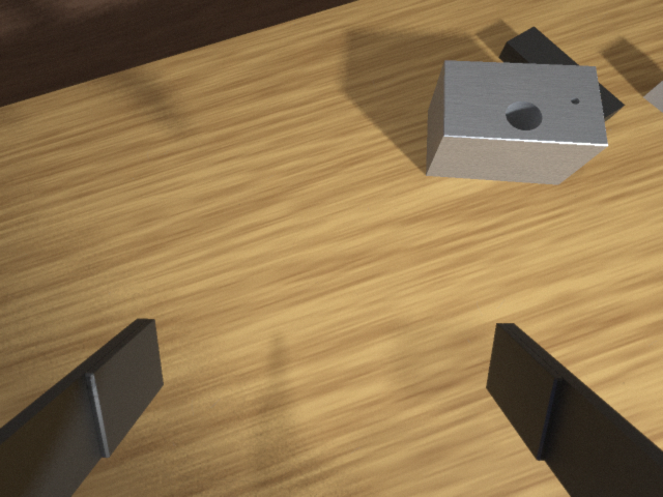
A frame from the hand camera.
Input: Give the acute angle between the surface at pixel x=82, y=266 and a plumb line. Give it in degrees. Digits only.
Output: 90
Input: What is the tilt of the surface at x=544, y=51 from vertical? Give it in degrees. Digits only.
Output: 90
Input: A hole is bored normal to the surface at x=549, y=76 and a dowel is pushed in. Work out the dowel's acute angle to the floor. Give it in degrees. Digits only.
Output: 90
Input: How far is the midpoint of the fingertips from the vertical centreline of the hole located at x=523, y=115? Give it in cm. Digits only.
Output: 17.5
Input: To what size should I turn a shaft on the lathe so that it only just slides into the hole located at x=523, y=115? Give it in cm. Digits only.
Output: 2.1
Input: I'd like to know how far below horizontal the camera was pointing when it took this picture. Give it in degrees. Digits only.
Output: 73
